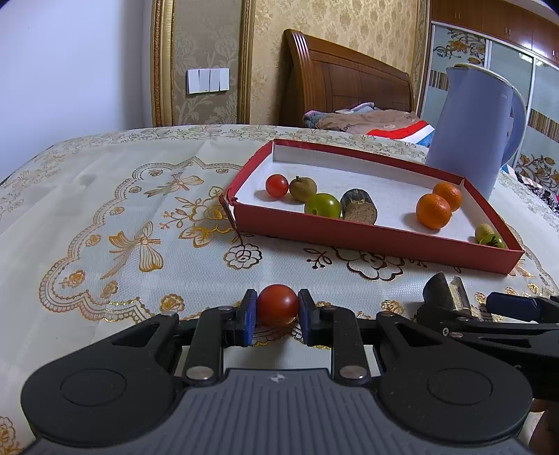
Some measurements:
What's the straight distance from the spot at column 469, row 99 over to the red tray at column 367, row 236? Reply in plain English. The spot at column 469, row 99 and the red tray at column 367, row 236 are 0.342 meters apart.
How far off is the desk at column 105, row 217 from whoever took this picture? Reply in plain English. From where the picture was taken, the desk at column 105, row 217 is about 0.245 meters away.
Could you work out the distance between the spot at column 240, row 69 and the red cherry tomato at column 277, row 305? Reply in plain English. distance from the spot at column 240, row 69 to the red cherry tomato at column 277, row 305 is roughly 1.021 meters
Let me know the depth of the red cherry tomato at column 277, row 305. Reply in plain English. The z-distance from the camera to the red cherry tomato at column 277, row 305 is 0.137 meters.
Which is at a greater distance from the camera, the red tray at column 367, row 236 or the matching tomato at column 277, row 186? Reply in plain English. Depth comparison of the red tray at column 367, row 236 and the matching tomato at column 277, row 186: the farther is the matching tomato.
closer to camera: the spot at column 469, row 99 or the spot at column 192, row 288? Reply in plain English. Depth-wise, of the spot at column 469, row 99 and the spot at column 192, row 288, the nearer is the spot at column 192, row 288.
